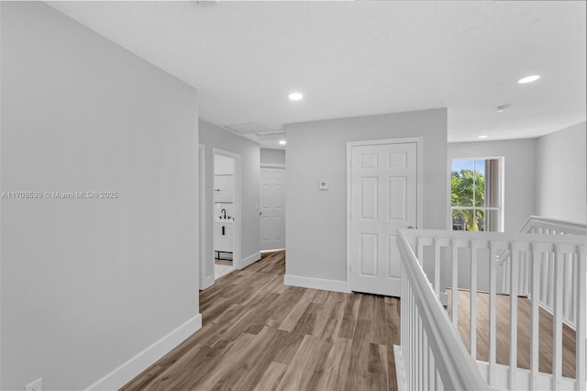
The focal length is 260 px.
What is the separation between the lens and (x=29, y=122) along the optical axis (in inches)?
54.5

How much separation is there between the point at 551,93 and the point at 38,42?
4.30 metres

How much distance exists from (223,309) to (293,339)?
1.02 metres

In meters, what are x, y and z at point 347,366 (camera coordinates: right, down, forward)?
(0.43, 1.37, 2.11)

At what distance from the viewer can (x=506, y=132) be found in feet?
15.3

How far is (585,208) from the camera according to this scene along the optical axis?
3785 millimetres

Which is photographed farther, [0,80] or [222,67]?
[222,67]

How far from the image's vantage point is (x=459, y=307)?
131 inches

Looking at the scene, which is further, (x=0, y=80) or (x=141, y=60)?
(x=141, y=60)

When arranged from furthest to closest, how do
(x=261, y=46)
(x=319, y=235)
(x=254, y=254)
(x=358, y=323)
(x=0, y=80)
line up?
(x=254, y=254), (x=319, y=235), (x=358, y=323), (x=261, y=46), (x=0, y=80)

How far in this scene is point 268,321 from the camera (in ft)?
9.29

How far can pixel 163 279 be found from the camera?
7.37 feet

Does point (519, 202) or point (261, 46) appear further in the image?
point (519, 202)

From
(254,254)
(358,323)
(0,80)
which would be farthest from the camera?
(254,254)

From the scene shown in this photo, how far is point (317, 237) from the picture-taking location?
3820mm

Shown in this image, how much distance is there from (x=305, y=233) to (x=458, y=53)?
2.72 metres

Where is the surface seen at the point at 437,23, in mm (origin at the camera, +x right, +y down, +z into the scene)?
(867, -1039, 1597)

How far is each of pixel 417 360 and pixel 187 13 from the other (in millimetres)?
2115

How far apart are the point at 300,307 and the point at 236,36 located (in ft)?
9.29

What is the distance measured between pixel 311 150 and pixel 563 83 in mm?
2697

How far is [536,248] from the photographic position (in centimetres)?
191

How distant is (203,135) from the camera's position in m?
3.77

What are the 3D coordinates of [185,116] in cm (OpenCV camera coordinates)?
(-102, -75, 249)
